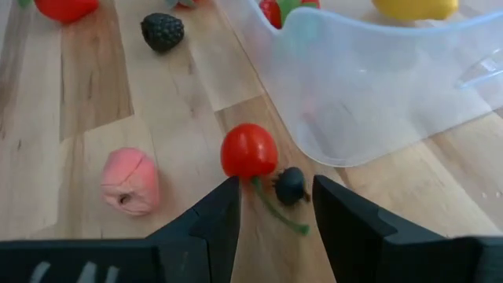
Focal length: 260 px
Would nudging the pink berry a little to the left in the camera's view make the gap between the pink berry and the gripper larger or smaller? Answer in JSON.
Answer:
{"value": "larger"}
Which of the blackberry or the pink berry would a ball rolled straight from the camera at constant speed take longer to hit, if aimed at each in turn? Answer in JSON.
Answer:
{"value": "the blackberry"}
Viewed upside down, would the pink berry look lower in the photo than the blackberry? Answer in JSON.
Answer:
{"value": "no"}
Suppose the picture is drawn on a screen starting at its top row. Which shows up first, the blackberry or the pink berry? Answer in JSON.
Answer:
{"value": "the blackberry"}
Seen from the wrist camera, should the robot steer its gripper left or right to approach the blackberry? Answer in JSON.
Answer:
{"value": "left"}
